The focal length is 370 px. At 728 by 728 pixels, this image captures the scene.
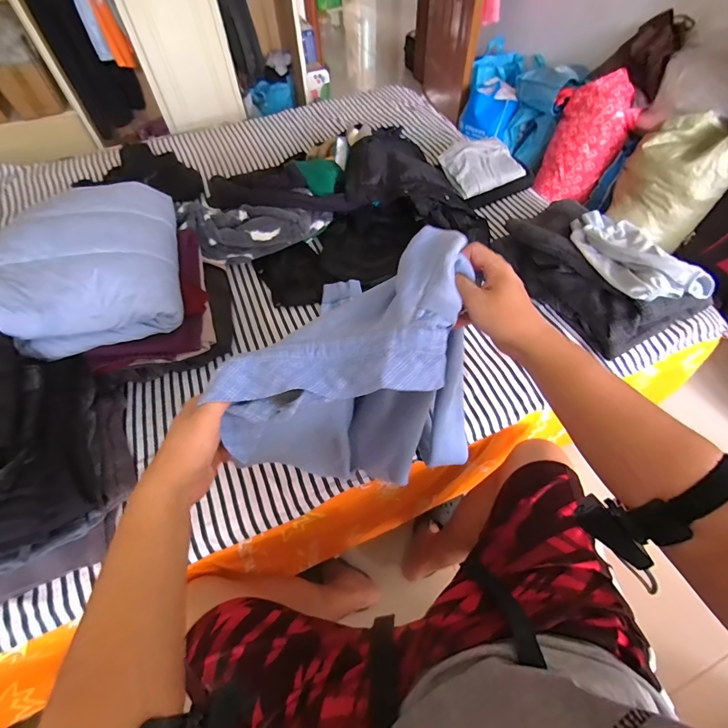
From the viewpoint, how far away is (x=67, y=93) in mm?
1649

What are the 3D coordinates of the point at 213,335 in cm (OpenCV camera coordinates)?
(-32.0, -6.1, 77.9)

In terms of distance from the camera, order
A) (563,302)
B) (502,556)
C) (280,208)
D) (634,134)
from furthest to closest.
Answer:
1. (634,134)
2. (280,208)
3. (563,302)
4. (502,556)

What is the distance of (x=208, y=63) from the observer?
5.439 ft

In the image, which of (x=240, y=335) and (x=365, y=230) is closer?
(x=240, y=335)

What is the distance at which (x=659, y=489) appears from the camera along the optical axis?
31.0cm

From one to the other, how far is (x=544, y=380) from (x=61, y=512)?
647 millimetres

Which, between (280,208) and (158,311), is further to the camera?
(280,208)

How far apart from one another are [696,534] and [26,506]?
2.481 feet

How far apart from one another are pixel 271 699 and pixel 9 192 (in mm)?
1610

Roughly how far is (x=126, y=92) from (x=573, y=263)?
238.1 centimetres

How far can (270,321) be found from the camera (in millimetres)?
875

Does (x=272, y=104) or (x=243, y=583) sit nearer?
(x=243, y=583)

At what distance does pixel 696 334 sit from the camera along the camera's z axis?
78.9 centimetres

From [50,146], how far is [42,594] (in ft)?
7.014

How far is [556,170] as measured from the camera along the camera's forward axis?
165.9 centimetres

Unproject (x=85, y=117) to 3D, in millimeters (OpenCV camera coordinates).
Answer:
(-1306, -1156, 1724)

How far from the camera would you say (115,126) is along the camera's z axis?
1927mm

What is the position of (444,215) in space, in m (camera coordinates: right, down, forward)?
(0.210, -0.388, 0.957)

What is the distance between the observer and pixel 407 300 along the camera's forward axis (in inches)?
14.88

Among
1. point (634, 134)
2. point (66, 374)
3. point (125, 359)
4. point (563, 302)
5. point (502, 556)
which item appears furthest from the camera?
point (634, 134)

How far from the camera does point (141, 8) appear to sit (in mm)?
1457

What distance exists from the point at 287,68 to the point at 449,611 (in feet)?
8.112
